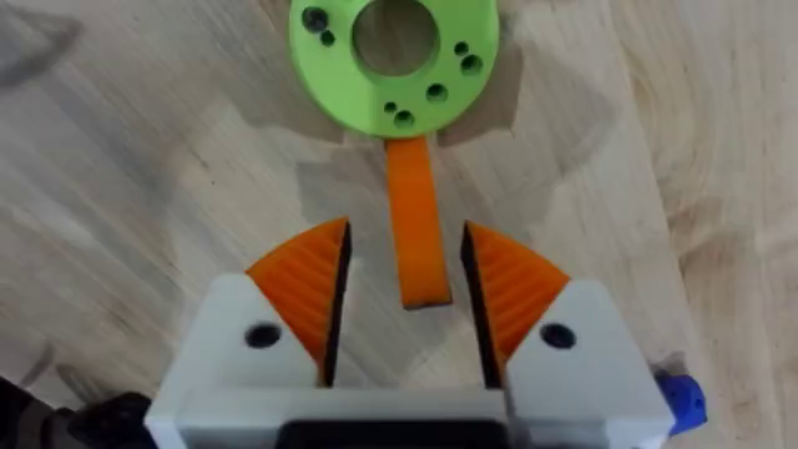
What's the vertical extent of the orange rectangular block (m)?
0.091 meters

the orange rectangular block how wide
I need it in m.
0.018 meters

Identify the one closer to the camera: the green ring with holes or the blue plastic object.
The green ring with holes

